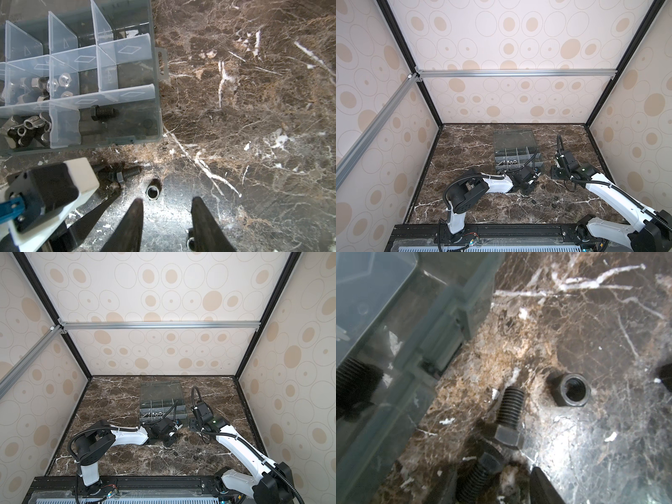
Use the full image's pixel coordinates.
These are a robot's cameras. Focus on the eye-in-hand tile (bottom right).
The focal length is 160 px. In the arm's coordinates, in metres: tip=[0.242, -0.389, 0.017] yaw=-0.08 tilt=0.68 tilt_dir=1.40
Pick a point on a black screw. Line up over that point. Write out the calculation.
Black screw: pixel (480, 477)
Spot straight below the gripper: (493, 475)
Offset right in the image ~ -0.008 m
Offset up in the image ~ 0.001 m
Image right, in the arm's axes = (cos(yaw), sin(yaw)) = (cos(-0.08), sin(-0.08)) = (0.997, -0.080)
Image up, in the arm's axes = (-sin(yaw), cos(yaw)) = (0.080, 0.997)
Move = offset right * image right + offset up * image up = -0.008 * (0.997, -0.080) + 0.001 * (0.080, 0.997) = (-0.008, 0.002) m
Goal = tip + move = (0.242, -0.389) + (-0.008, 0.002) = (0.234, -0.387) m
Length of the move = sqrt((-0.008)**2 + 0.002**2) = 0.008 m
Lined up before the move (within 0.02 m)? 0.008 < 0.02, so yes
